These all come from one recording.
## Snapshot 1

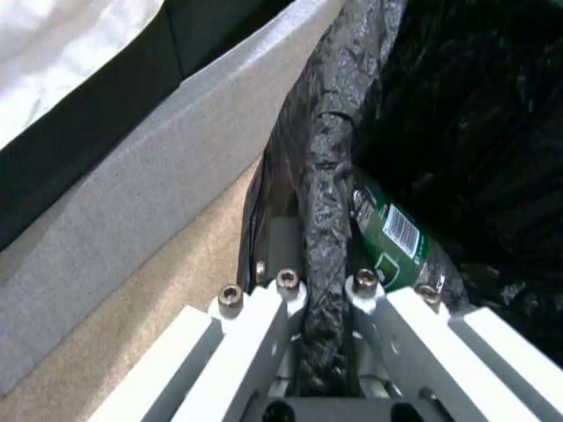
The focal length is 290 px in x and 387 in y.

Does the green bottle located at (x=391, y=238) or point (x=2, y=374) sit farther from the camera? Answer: point (x=2, y=374)
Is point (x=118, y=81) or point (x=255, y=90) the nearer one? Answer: point (x=118, y=81)
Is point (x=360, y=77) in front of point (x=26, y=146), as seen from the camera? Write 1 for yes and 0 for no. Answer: 1
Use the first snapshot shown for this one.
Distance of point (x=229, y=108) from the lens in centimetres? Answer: approx. 49.0 cm
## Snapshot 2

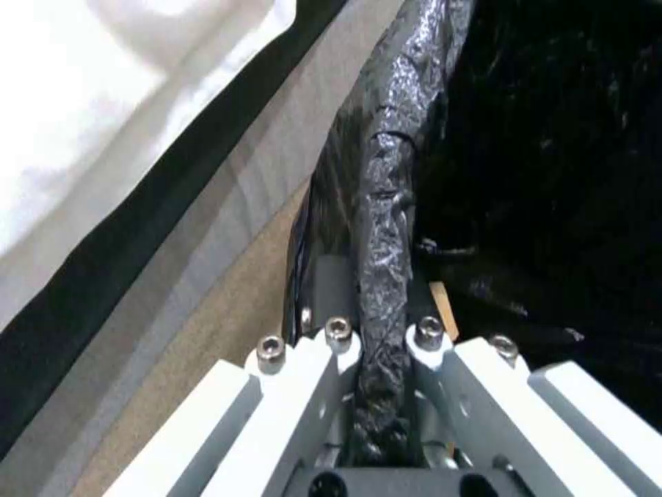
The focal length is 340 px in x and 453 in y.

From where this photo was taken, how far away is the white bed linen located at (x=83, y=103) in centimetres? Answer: approx. 16.6 cm
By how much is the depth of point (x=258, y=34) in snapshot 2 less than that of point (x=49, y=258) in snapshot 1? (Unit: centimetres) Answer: 7.9 cm
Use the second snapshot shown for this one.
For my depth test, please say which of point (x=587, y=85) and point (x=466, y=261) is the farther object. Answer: point (x=466, y=261)
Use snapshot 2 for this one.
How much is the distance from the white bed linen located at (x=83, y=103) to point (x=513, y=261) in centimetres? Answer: approx. 26.9 cm
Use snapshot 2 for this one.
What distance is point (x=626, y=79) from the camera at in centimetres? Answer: approx. 16.3 cm
